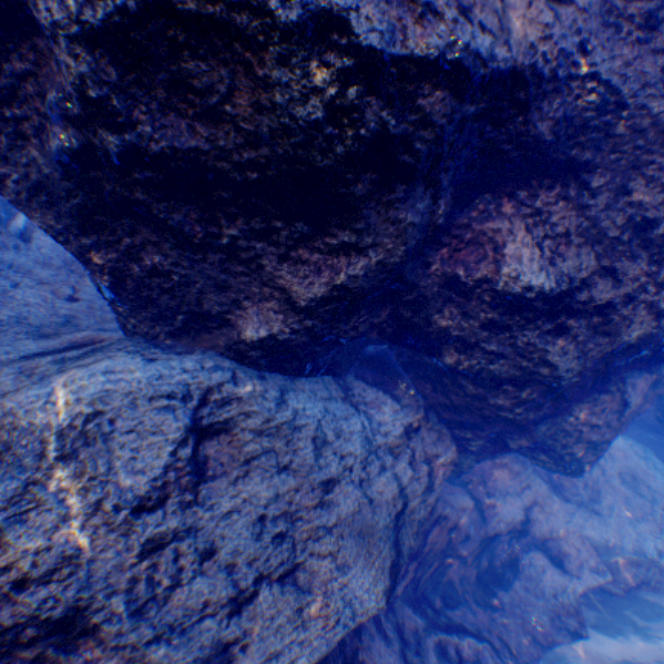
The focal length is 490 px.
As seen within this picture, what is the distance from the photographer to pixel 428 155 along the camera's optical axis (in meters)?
2.85

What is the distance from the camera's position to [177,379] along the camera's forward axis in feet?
11.2

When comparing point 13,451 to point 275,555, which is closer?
point 13,451

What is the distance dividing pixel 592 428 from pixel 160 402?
197 inches

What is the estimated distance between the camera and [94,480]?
3073mm

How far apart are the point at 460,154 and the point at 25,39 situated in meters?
2.54

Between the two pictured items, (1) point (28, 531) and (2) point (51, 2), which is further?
(1) point (28, 531)

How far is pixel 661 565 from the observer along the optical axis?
24.2ft

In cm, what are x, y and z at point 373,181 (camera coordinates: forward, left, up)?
(277, -24, 88)

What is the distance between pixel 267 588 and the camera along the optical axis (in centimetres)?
366

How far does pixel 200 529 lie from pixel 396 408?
2335 mm

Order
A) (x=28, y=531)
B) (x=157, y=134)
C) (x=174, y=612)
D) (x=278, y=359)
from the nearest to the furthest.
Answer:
(x=157, y=134), (x=28, y=531), (x=174, y=612), (x=278, y=359)

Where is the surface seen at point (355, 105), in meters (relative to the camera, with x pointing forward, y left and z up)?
(2.38, -0.12, 1.15)

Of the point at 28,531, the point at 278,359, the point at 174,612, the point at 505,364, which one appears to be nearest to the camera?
the point at 28,531

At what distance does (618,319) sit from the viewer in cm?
399

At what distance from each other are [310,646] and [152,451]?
1.88 m

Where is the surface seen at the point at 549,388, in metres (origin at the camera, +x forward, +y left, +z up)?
(4.61, -2.04, -0.51)

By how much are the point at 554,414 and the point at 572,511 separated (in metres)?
3.07

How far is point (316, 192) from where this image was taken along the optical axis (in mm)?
2794

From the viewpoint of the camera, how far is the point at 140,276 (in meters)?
3.35

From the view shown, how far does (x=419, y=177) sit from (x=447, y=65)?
659mm

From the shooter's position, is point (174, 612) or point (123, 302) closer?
point (174, 612)

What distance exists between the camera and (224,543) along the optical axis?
3471 mm
